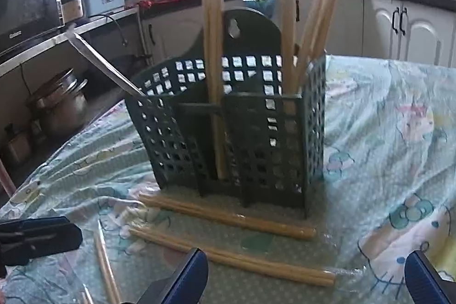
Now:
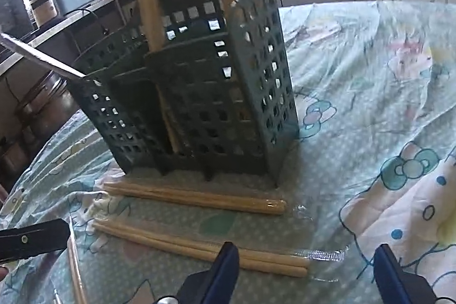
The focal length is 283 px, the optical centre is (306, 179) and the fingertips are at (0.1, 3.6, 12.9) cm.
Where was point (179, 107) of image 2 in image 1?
[240, 144]
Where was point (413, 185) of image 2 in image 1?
[413, 226]
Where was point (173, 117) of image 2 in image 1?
[230, 151]
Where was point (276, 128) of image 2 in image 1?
[312, 172]
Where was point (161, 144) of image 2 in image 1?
[207, 169]
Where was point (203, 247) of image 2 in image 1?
[249, 260]
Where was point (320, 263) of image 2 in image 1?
[344, 278]
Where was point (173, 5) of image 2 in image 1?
[233, 50]
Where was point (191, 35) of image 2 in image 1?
[255, 84]
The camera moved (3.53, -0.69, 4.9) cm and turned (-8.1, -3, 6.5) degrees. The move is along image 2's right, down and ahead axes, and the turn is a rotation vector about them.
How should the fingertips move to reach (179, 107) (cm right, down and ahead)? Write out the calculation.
Match in image 1: (240, 144)
Lens distortion: too large to triangulate
Depth ≈ 16.4 cm
Right of the camera ≈ -8.2 cm
Down from the camera ≈ -4.6 cm
Offset = (right, down, depth) - fingertips = (-8.2, -4.6, 16.4) - (0.1, 3.6, 12.9) = (-8.3, -8.2, 3.5) cm
Would the fingertips close on that exact spot? no
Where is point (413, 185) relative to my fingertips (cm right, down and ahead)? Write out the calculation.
Match in image 1: (413, 226)
Lens distortion: too large to triangulate
Depth ≈ 17.3 cm
Right of the camera ≈ 6.9 cm
Down from the camera ≈ 0.4 cm
Offset = (right, down, depth) - fingertips = (6.9, 0.4, 17.3) - (0.1, 3.6, 12.9) = (6.8, -3.2, 4.4) cm
Would the fingertips close on that exact spot? no
